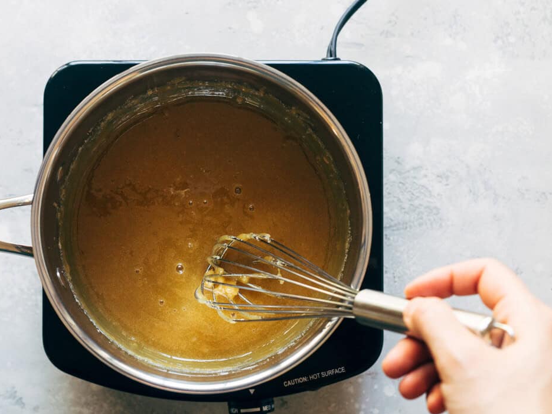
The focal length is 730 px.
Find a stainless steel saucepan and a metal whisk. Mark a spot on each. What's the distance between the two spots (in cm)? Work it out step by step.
Stainless steel saucepan: pixel (84, 158), depth ~ 46.7 cm
Metal whisk: pixel (297, 290), depth ~ 47.0 cm
Difference across the image ~ 16.0 cm
Depth difference = 47.0 - 46.7 = 0.3 cm
Straight-line distance = sqrt(difference across the image**2 + depth difference**2) = sqrt(16.0**2 + 0.3**2) = 16.0 cm
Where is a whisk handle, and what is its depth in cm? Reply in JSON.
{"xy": [395, 306], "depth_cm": 35.4}
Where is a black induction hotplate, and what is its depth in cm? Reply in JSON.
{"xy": [349, 335], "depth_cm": 45.2}
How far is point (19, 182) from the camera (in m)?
0.52
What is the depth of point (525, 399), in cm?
34.0
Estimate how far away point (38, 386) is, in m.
0.52
